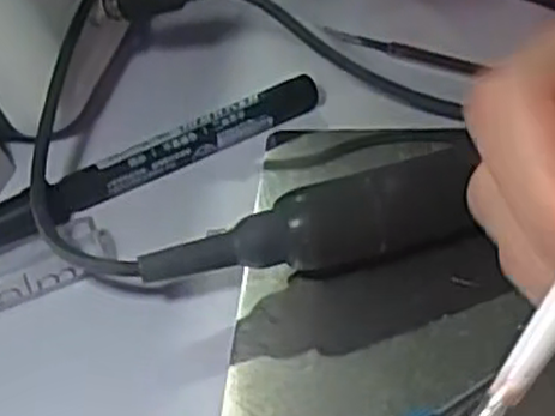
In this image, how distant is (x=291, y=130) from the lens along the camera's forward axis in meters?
0.36

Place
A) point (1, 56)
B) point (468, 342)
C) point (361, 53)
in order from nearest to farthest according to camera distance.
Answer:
point (468, 342) < point (1, 56) < point (361, 53)

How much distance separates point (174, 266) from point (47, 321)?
53 millimetres

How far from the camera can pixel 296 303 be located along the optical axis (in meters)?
0.30

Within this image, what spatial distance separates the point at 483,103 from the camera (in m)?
0.18

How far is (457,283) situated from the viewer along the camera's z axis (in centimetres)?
29.7

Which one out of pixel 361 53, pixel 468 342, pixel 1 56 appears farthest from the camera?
pixel 361 53

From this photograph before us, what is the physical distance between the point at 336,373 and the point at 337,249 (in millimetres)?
40

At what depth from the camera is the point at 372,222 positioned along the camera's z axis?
0.29 meters

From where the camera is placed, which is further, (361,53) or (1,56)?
(361,53)

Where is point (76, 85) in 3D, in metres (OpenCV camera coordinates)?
(-0.080, -0.049, 0.359)

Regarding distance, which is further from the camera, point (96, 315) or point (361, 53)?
point (361, 53)

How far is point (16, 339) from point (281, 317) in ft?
0.29

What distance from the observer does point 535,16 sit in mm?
404

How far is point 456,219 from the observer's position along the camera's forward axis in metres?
0.30

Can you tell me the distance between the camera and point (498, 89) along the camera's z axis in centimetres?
18.2

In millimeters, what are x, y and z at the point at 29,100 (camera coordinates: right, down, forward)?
(-96, -42, 347)

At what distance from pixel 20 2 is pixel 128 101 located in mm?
112

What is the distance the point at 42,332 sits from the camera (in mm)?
306

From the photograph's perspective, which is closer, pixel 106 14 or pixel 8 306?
pixel 8 306

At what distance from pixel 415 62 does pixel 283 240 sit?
0.448 ft

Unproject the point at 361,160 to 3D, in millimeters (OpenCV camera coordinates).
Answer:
(32, -18, 343)

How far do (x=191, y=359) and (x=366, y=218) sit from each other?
0.07 m
